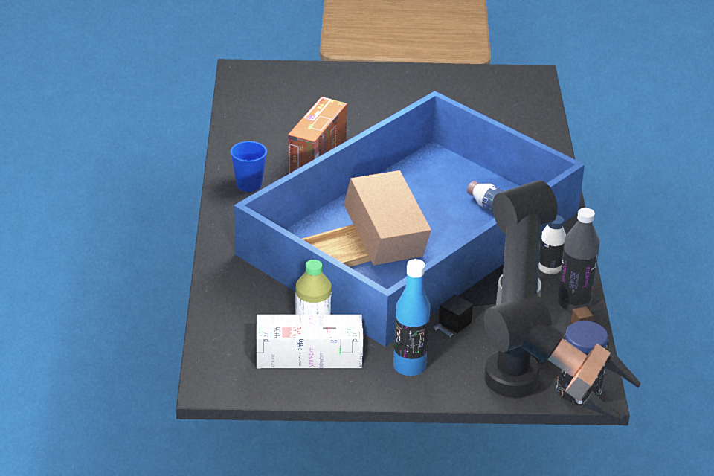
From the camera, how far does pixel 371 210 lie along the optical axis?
311.4 cm

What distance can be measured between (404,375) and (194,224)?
149.1 centimetres

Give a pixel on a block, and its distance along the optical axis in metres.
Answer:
[455, 314], 2.967 metres

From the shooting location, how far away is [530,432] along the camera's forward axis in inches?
143.72

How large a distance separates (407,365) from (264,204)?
0.483 meters

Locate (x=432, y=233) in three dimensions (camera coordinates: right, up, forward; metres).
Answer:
(0.153, 0.010, 3.236)

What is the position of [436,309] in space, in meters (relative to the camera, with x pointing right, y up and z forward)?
(0.152, -0.137, 3.040)

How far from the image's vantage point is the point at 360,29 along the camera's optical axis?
419.5 cm

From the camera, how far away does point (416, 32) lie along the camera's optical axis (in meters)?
4.190

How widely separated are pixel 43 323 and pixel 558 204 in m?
1.385

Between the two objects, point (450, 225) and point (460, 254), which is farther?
point (450, 225)

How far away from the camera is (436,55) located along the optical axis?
4.097 m

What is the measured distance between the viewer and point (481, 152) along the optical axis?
134.47 inches

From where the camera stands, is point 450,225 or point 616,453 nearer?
point 450,225

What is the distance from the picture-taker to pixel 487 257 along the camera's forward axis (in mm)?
3102

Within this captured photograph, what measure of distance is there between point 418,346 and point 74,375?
3.952 ft

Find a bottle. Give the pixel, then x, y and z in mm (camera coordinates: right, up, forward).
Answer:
[552, 247], at (379, -18, 3104)

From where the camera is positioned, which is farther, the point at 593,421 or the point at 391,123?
the point at 391,123

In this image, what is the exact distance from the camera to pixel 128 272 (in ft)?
13.395
